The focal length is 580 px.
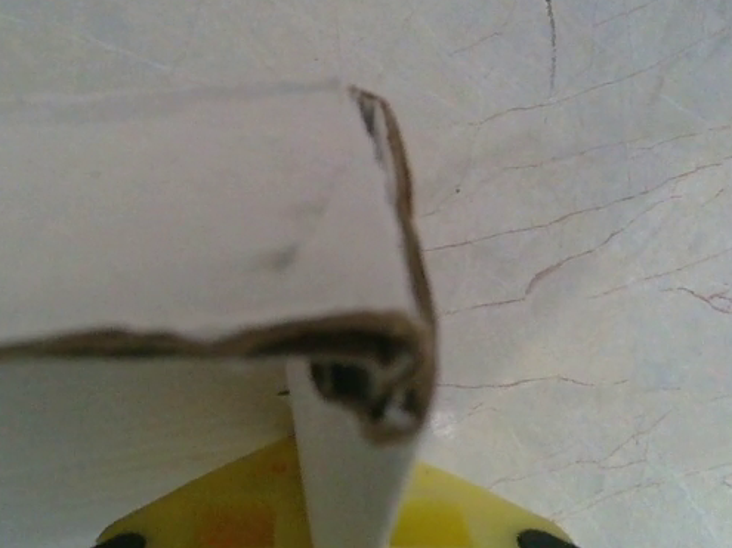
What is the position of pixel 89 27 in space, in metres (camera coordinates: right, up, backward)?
(-0.052, 0.047, -0.104)

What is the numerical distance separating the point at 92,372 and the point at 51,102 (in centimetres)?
5.3

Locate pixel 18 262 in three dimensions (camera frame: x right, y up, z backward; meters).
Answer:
(-0.063, 0.002, -0.101)

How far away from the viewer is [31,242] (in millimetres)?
101

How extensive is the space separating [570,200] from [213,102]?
0.274ft

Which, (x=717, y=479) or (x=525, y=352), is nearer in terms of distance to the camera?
(x=525, y=352)

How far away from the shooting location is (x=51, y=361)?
10.8cm

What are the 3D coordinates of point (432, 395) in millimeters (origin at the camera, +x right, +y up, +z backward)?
(15, -28, -138)

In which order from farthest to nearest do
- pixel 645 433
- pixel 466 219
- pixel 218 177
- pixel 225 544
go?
pixel 645 433, pixel 466 219, pixel 218 177, pixel 225 544

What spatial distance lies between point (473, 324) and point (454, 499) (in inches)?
2.67

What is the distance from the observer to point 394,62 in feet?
0.40

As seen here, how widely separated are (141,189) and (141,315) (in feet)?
0.08

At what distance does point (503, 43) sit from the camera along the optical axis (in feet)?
0.41

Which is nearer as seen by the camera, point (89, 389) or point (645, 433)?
point (89, 389)

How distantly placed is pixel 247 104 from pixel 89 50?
0.03m

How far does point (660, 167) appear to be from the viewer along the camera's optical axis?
0.469 feet

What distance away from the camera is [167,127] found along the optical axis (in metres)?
0.11

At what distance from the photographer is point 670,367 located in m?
0.15

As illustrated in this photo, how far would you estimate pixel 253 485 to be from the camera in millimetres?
75

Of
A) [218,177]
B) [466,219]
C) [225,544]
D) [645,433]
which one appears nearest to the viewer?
[225,544]

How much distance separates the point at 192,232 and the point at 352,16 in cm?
5.5

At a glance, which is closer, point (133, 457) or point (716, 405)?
point (133, 457)

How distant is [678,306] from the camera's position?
15.2 cm
